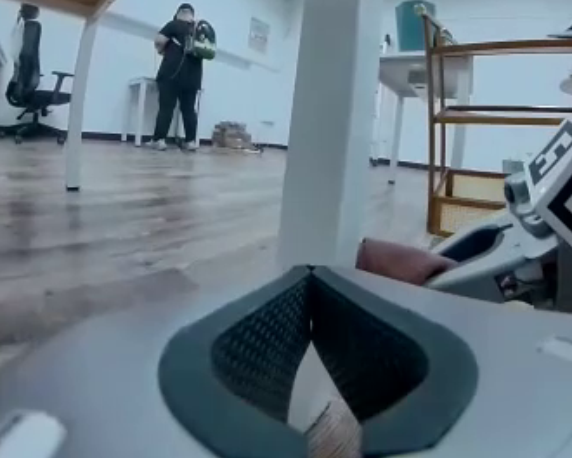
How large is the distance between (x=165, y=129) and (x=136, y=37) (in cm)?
132.6

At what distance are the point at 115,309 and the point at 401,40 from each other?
1.460 m

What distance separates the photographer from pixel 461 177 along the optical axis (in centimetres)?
95.9

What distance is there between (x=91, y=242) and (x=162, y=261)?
0.200 m

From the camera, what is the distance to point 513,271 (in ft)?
0.500

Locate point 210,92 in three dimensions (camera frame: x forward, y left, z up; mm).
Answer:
(3408, 1156, 1925)

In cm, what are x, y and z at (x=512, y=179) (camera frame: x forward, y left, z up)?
(17.7, -19.2, 2.9)

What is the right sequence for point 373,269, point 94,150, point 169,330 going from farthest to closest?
point 94,150
point 169,330
point 373,269

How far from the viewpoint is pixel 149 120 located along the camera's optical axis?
2922 mm

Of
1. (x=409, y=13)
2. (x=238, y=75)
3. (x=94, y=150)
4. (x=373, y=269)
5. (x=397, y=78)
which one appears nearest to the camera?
(x=373, y=269)

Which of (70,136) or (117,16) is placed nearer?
(70,136)

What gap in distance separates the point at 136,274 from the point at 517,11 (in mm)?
4327

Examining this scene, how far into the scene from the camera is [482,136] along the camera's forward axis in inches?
102.45

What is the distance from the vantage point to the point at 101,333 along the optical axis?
0.350 metres

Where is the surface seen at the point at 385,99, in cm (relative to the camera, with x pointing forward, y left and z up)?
(319.4, -142.0, 176.2)

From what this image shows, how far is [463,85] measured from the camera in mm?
940

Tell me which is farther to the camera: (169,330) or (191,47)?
(191,47)

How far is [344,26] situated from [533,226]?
199 millimetres

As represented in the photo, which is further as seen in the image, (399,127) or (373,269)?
(399,127)

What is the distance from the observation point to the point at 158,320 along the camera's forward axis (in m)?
0.407

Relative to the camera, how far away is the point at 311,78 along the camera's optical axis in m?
0.166

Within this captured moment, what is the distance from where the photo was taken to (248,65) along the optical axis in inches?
144.68

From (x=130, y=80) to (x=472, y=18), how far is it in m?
4.456
